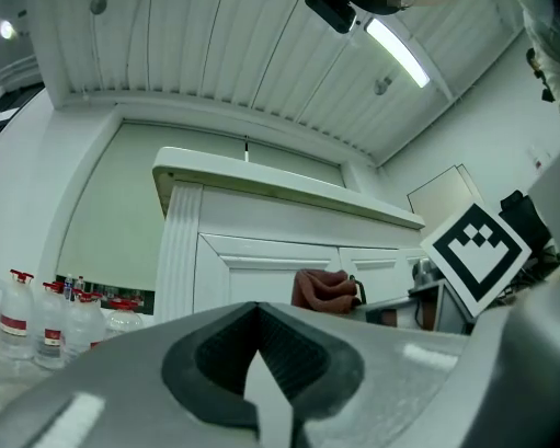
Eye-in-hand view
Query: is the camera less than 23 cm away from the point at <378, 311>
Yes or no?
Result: Yes.
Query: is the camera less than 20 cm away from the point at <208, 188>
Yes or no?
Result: No.
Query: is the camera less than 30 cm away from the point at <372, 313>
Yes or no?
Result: Yes.
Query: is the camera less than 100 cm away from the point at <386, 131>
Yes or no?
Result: No.
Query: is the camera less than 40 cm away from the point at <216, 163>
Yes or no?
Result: Yes.
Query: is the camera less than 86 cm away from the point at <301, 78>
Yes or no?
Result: No.
